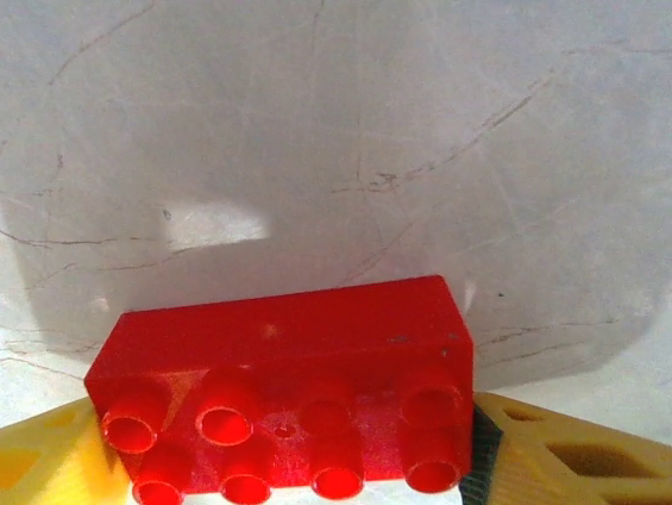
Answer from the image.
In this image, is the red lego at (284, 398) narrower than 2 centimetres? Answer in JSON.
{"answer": false}
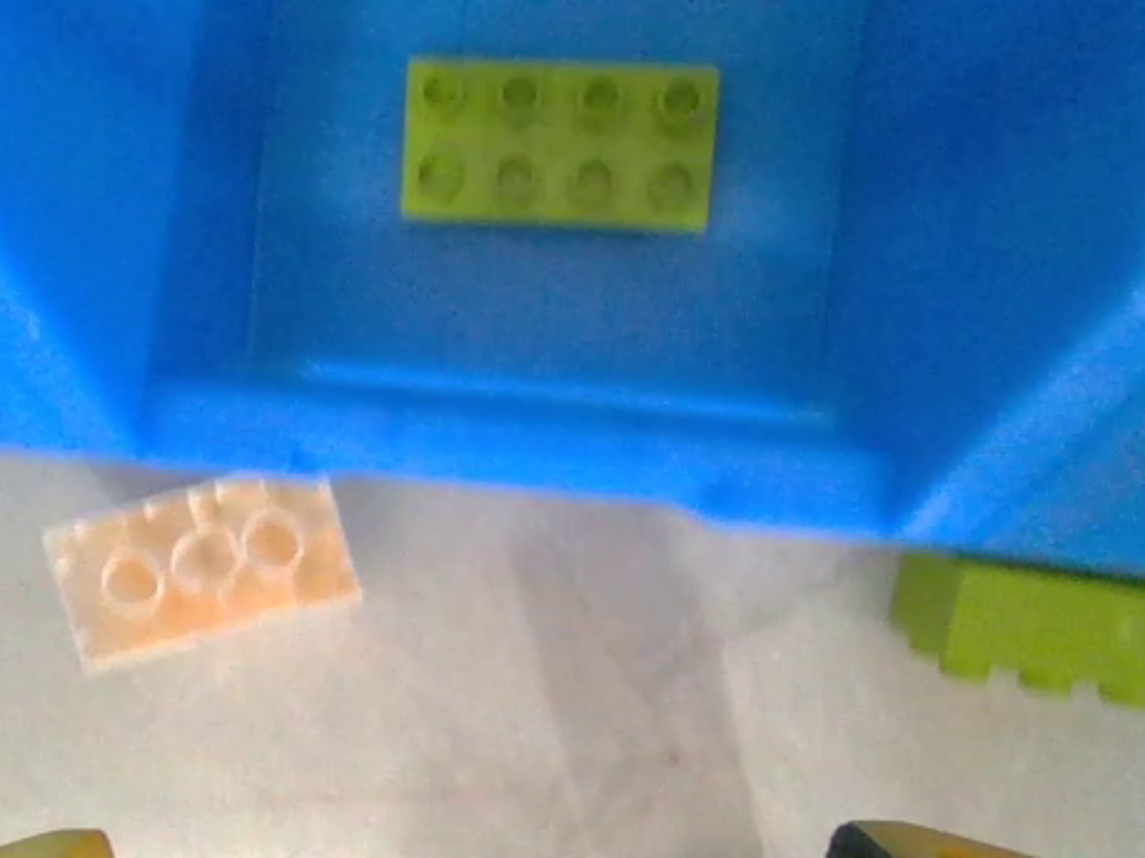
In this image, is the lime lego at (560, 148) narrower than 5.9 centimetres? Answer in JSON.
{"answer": true}
